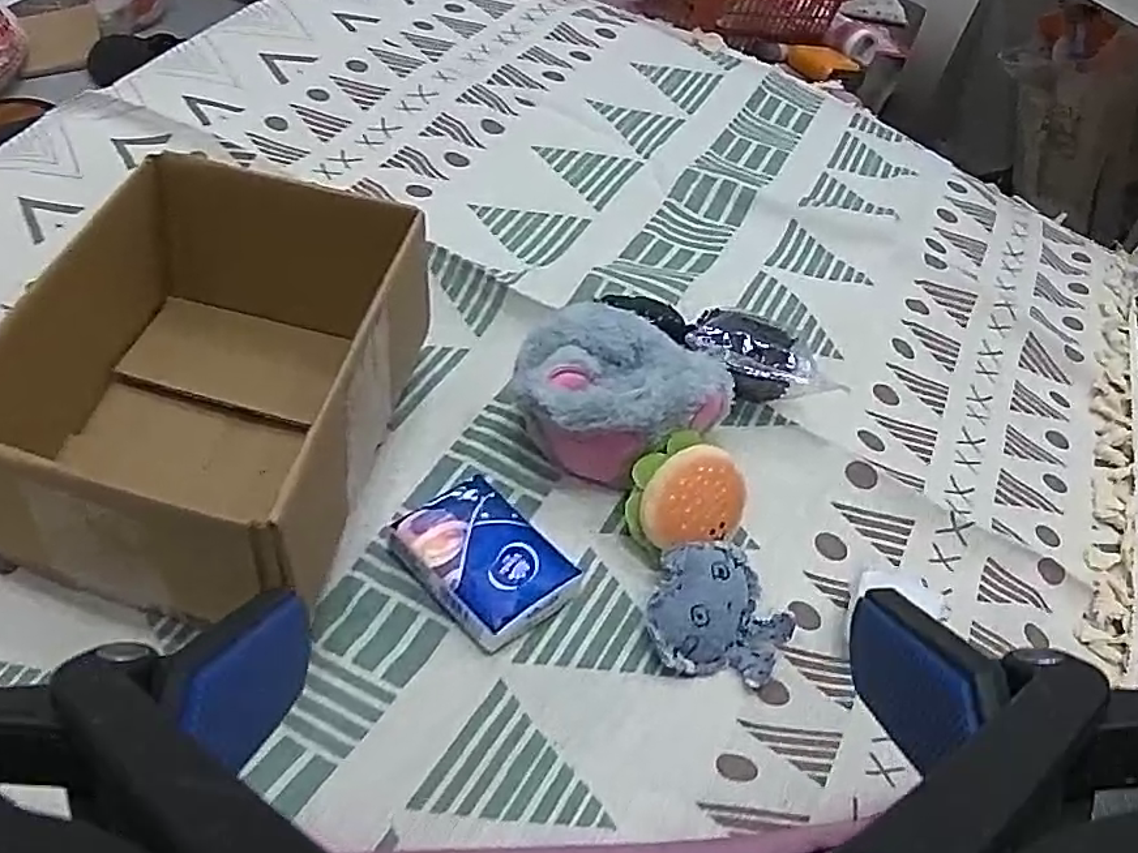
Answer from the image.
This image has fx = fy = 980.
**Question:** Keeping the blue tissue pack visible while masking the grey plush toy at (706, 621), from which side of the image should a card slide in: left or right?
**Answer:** Right.

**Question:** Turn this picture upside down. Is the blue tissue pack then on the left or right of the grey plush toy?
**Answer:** Right.

